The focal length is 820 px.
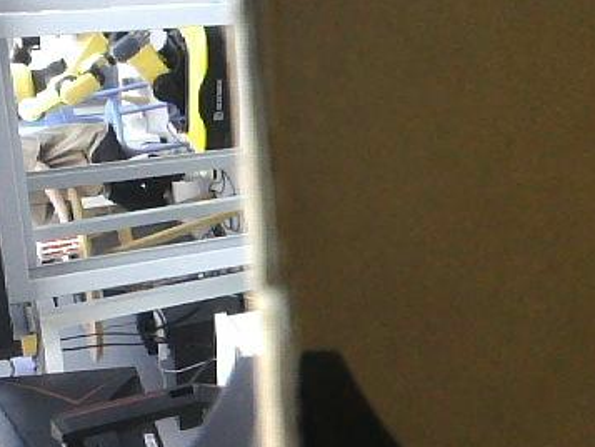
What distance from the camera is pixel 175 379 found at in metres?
2.042

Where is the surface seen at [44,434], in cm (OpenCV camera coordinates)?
(-47.3, 39.4, 155.4)

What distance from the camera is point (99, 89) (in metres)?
2.744

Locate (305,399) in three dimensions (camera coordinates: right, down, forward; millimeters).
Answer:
(1, 22, 102)

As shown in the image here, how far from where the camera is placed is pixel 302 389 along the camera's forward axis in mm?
104

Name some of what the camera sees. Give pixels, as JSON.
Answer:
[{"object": "board", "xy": [540, 172]}]

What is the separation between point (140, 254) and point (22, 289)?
0.257 meters

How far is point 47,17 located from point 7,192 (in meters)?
0.334

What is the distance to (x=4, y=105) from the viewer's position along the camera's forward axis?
1.496 meters

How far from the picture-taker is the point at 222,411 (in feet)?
0.322

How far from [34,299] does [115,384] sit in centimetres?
24.6

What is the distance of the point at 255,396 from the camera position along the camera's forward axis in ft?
0.333

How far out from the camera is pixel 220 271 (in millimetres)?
1919

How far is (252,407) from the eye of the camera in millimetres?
99
